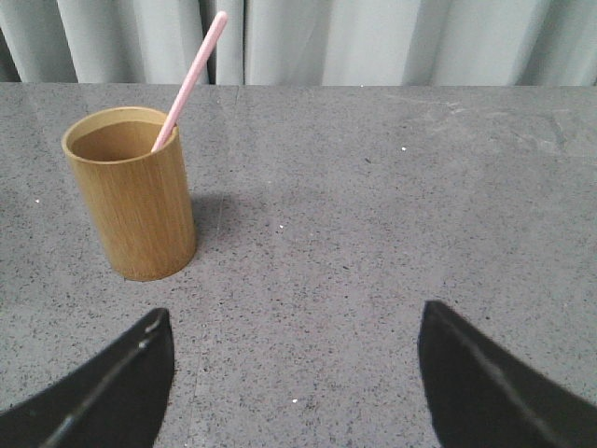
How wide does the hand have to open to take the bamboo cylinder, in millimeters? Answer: About 77 millimetres.
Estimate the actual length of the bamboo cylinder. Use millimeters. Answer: About 146 millimetres.
